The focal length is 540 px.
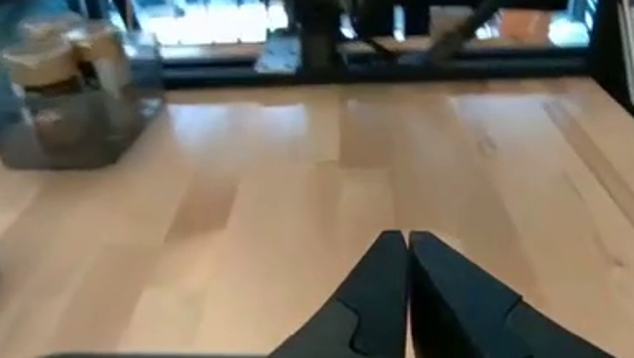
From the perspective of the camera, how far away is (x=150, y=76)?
62.5 centimetres

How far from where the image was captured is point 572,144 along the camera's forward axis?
1.732ft

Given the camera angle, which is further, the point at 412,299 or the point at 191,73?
the point at 191,73

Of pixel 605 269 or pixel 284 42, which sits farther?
pixel 284 42

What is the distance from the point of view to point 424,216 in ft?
1.45

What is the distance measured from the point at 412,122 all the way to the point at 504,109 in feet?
0.37

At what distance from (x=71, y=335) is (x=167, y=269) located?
7.7 centimetres

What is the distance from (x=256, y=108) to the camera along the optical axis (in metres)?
0.64

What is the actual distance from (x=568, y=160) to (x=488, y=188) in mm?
97

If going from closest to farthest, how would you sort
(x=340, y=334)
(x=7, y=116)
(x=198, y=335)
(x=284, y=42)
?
(x=340, y=334), (x=198, y=335), (x=7, y=116), (x=284, y=42)

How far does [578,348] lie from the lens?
0.06 m

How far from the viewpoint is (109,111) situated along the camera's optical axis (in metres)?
0.53

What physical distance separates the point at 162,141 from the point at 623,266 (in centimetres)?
45.2

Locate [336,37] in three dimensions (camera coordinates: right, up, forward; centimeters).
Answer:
(2.6, 17.9, 66.9)

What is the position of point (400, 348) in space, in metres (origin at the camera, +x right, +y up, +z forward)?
(0.010, -0.020, 0.062)

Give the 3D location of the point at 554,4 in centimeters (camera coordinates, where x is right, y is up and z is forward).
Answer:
(39.8, 29.3, 86.4)

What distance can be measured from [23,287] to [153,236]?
0.10 metres

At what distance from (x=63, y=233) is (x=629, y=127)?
563 millimetres

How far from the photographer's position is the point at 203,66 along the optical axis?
0.72 metres

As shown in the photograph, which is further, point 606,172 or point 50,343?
point 606,172

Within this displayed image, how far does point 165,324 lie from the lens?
36.2 cm

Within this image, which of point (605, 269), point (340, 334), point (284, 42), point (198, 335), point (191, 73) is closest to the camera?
point (340, 334)

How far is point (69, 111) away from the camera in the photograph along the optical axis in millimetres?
510
